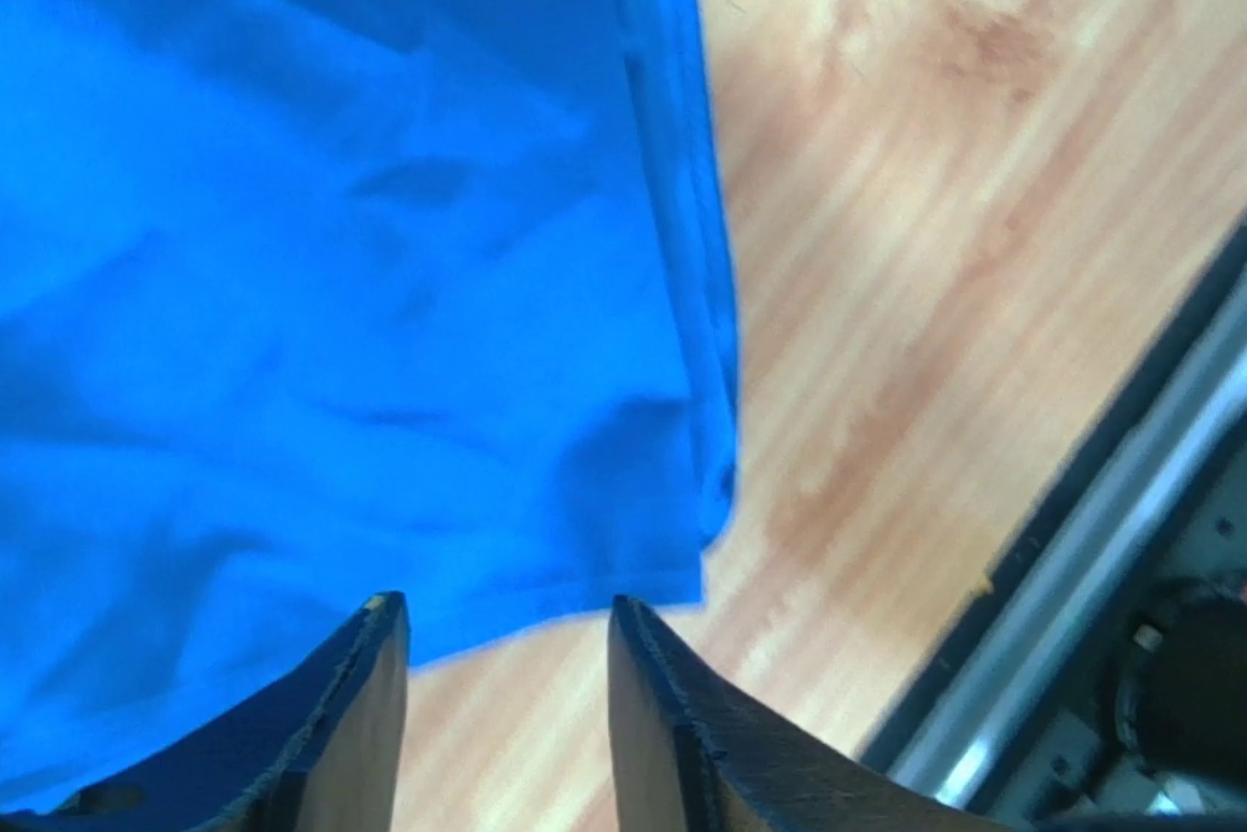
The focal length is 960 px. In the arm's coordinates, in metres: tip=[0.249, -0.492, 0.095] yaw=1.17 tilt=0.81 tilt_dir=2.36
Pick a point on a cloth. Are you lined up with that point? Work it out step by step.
Cloth: at (149, 290)
Spot straight below the gripper: (384, 537)
Gap right in the image ~ -0.050 m
Gap up in the image ~ 0.055 m
Image right, in the arm's axes = (cos(yaw), sin(yaw)) = (cos(1.17), sin(1.17)) = (0.390, 0.921)
Image up, in the arm's axes = (-sin(yaw), cos(yaw)) = (-0.921, 0.390)
Move = gap right * image right + gap up * image up = -0.050 * (0.390, 0.921) + 0.055 * (-0.921, 0.390) = (-0.070, -0.025) m
New position = tip + move = (0.249, -0.492) + (-0.070, -0.025) = (0.179, -0.517) m
Length of the move = sqrt((-0.070)**2 + (-0.025)**2) = 0.074 m
Lined up (within 0.02 m)? 0.074 >= 0.02, so no
